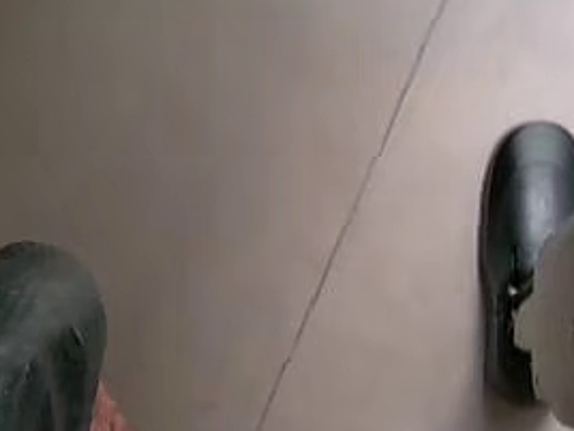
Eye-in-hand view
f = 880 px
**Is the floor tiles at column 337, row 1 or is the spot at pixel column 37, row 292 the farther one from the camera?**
When the floor tiles at column 337, row 1 and the spot at pixel column 37, row 292 are compared by camera distance, the farther is the floor tiles at column 337, row 1.

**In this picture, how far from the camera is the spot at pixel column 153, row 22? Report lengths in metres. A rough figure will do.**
The distance between the lens and the spot at pixel column 153, row 22 is 0.65 m.

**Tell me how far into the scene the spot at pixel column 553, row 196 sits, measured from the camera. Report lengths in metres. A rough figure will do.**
From the viewpoint of this photo, the spot at pixel column 553, row 196 is 0.57 m away.

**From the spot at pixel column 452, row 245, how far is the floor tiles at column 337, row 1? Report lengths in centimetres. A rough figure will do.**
The real-world distance between the spot at pixel column 452, row 245 and the floor tiles at column 337, row 1 is approximately 19 cm.

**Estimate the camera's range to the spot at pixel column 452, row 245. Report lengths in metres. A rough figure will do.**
From where the picture was taken, the spot at pixel column 452, row 245 is about 0.62 m away.

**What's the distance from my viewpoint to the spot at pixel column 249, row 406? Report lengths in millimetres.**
From the lens, the spot at pixel column 249, row 406 is about 652 mm away.

